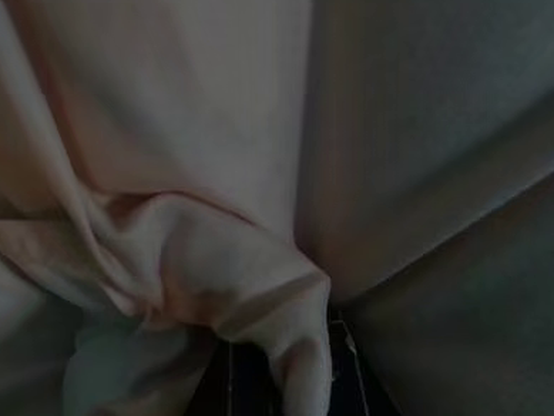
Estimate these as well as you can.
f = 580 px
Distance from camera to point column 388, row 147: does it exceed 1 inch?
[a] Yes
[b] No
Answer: a
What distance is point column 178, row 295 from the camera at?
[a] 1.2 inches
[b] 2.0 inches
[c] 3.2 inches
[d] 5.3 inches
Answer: c
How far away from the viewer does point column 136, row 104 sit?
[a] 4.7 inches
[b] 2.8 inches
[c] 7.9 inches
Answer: b
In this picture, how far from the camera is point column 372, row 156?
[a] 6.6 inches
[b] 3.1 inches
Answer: b
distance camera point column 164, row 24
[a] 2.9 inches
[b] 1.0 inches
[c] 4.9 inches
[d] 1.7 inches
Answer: a
